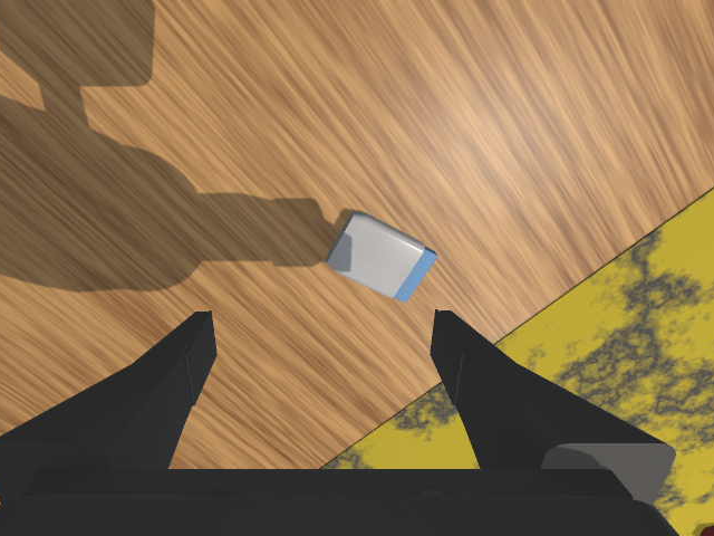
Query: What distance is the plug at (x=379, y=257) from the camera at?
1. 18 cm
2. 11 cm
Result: 1
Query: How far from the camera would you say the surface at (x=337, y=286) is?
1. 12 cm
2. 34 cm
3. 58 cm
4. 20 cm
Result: 4
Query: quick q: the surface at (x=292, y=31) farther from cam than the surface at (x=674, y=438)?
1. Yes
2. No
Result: 2
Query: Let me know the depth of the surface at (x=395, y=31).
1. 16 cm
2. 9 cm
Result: 1
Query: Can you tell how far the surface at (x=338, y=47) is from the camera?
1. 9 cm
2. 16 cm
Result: 2
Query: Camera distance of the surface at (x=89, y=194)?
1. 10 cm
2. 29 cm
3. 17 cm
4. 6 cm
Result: 3
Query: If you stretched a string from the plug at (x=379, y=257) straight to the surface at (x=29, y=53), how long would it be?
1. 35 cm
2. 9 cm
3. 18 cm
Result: 3
